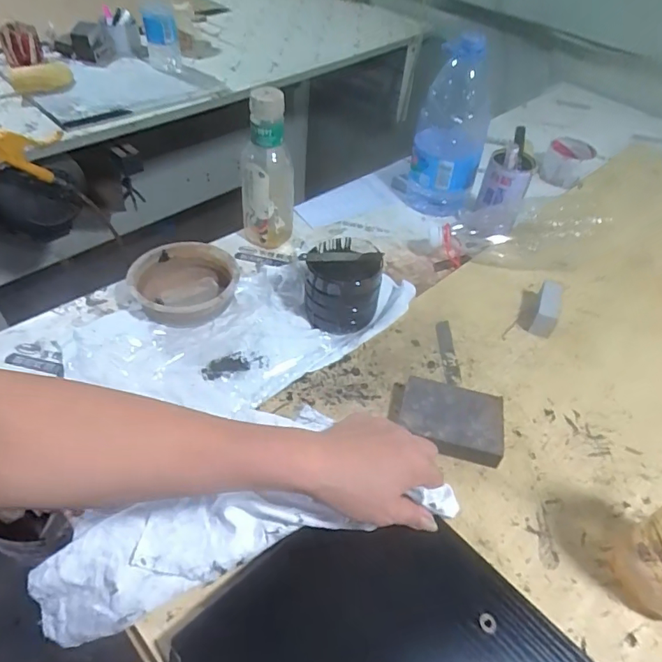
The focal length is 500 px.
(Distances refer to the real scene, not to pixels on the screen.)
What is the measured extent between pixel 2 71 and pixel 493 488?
4.317ft

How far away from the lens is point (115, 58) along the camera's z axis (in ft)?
3.937

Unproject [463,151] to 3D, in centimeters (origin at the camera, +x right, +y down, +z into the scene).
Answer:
(19.5, -26.5, 74.4)

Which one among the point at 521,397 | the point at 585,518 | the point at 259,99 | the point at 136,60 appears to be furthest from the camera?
the point at 136,60

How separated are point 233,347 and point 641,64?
47.40 inches

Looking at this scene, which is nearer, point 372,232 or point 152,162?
point 372,232

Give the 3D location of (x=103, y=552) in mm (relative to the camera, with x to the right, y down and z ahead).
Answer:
(-180, 175, 398)

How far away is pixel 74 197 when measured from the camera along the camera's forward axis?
1.004 meters

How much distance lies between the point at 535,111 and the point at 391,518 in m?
1.087

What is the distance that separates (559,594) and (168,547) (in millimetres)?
320

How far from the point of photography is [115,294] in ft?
2.147

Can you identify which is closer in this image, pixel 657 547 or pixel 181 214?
pixel 657 547

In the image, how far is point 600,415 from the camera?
0.547 meters

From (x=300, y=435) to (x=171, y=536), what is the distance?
0.139 metres

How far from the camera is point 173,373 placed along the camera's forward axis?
567 mm

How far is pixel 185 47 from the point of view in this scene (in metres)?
1.422

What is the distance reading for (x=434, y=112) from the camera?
75.0cm

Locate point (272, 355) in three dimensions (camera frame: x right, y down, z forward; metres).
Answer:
(-0.069, 0.029, 0.586)

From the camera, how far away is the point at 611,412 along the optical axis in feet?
1.814

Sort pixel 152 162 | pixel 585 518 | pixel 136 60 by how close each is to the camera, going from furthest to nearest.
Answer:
pixel 152 162 → pixel 136 60 → pixel 585 518

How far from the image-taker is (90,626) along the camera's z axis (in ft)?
1.268

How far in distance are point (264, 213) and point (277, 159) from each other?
0.252ft

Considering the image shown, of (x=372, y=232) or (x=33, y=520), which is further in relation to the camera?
(x=33, y=520)
